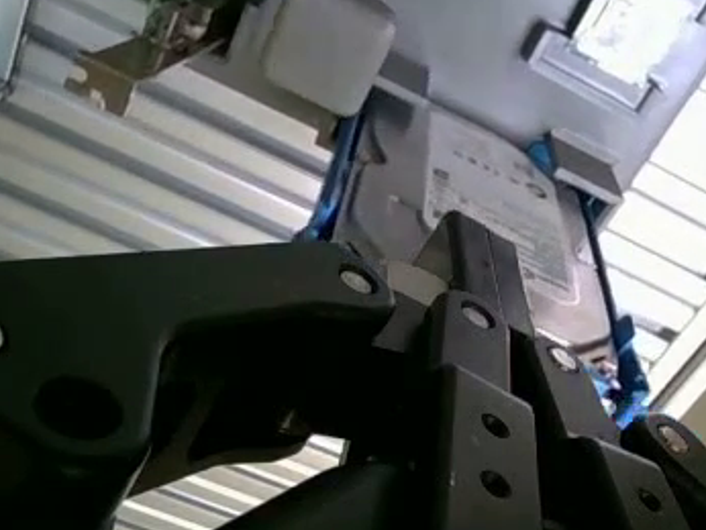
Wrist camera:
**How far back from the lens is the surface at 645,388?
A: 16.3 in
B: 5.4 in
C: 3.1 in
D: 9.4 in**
D: 9.4 in

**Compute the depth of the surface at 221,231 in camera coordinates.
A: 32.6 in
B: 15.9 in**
B: 15.9 in

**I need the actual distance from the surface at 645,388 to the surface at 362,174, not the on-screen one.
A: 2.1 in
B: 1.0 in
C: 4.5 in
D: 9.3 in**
C: 4.5 in

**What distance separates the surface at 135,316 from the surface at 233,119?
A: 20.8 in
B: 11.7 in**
B: 11.7 in

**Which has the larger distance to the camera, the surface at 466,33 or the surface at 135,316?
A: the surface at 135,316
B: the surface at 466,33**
B: the surface at 466,33

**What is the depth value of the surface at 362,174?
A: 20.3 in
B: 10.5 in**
B: 10.5 in

